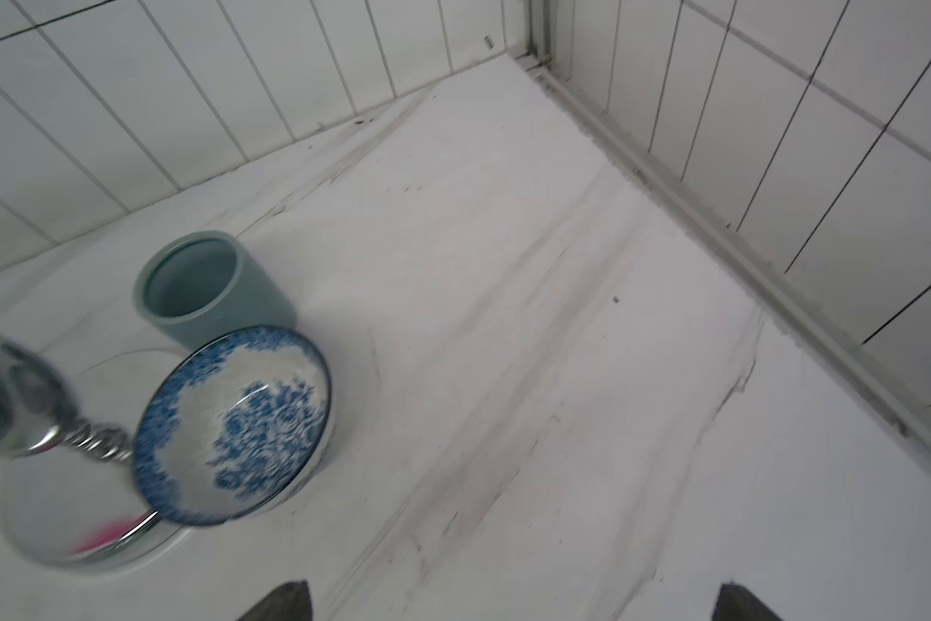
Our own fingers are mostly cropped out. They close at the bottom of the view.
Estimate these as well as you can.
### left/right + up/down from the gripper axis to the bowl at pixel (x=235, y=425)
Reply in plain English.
Move 21 cm to the left and 8 cm down.

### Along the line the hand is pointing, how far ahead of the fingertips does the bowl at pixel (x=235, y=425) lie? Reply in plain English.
The bowl: 19 cm.

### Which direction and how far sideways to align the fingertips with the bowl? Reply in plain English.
Probably 21 cm to the left.

